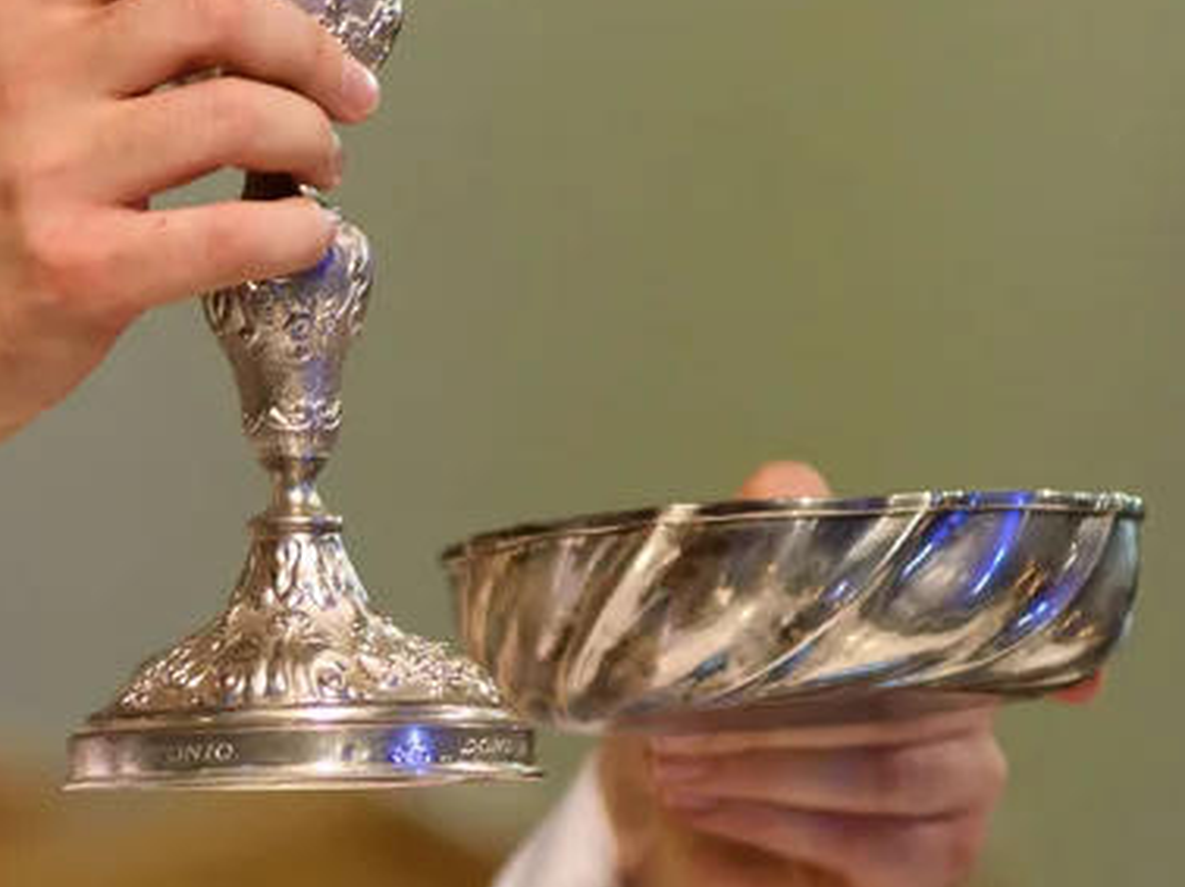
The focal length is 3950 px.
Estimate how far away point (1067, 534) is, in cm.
92.5
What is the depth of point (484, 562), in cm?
96.3
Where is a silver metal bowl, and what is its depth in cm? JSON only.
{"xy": [800, 606], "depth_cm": 90.9}
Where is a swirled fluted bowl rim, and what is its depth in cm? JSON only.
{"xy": [800, 509], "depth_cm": 90.3}
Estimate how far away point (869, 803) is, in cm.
117.8
